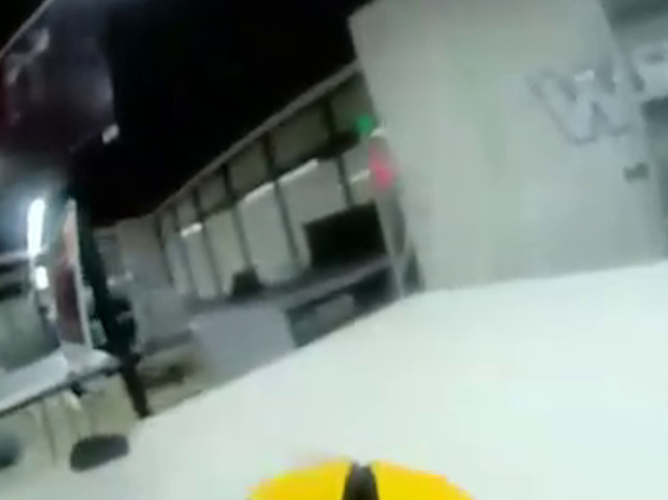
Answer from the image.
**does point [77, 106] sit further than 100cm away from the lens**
nope

